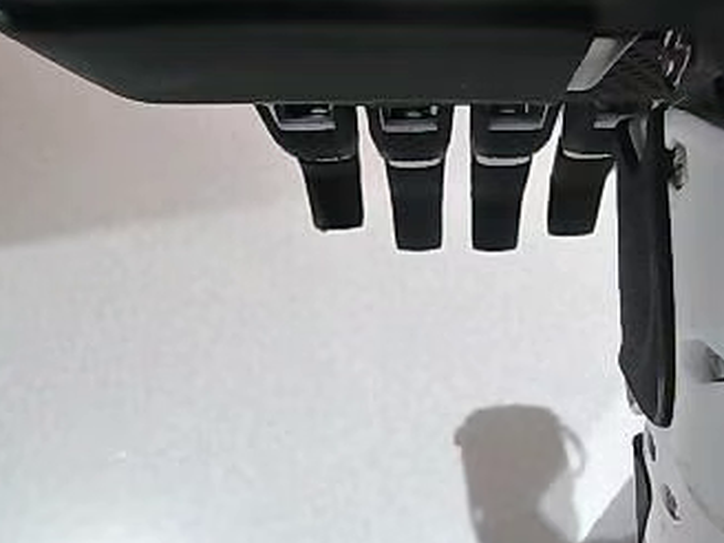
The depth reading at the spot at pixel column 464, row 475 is 58.2 cm.
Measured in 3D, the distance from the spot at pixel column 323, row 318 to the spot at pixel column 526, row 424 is 20.8 cm.
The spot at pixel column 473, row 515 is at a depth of 56.7 cm.
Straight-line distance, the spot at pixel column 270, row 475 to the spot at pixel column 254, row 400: 6.8 cm.
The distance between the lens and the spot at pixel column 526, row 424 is 58.9 cm.
